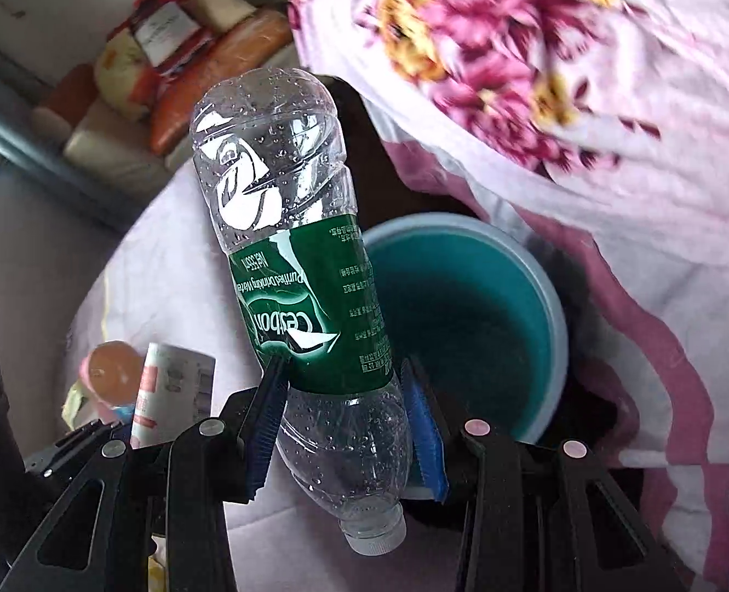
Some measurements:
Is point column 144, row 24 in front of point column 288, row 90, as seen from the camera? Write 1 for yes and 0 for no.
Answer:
0
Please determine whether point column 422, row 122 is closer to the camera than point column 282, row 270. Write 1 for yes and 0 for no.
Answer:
0
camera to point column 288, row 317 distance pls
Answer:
about 4.2 inches
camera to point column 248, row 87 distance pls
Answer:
about 3.8 inches
